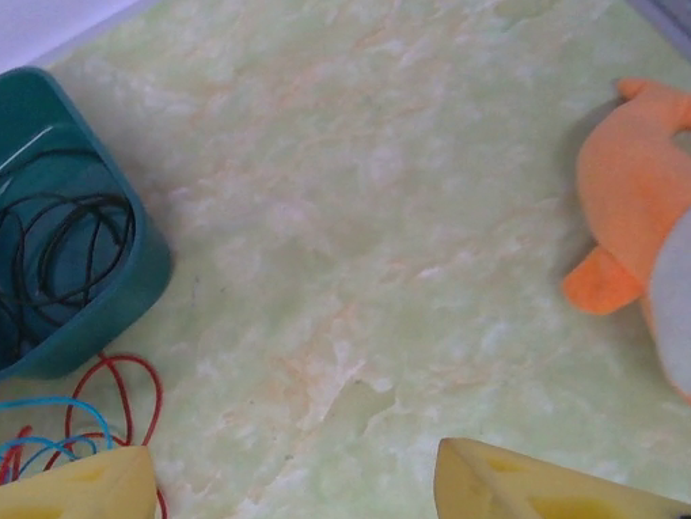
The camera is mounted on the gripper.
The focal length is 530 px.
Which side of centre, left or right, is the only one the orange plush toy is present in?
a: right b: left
a

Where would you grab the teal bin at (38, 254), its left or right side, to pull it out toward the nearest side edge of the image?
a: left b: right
a

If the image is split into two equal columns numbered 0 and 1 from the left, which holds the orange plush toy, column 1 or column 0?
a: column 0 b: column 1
b

